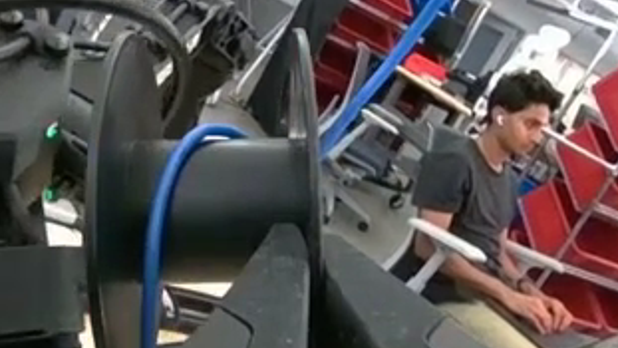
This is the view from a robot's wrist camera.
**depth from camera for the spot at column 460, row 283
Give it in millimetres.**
About 2062 millimetres.

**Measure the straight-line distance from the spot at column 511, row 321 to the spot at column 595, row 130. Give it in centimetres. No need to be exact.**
About 161 centimetres.

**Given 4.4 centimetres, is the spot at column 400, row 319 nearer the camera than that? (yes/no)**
No.

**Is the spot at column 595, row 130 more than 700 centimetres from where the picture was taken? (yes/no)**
No.

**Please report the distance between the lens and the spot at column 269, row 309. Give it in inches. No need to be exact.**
About 3 inches.

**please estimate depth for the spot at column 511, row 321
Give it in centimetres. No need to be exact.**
About 204 centimetres.

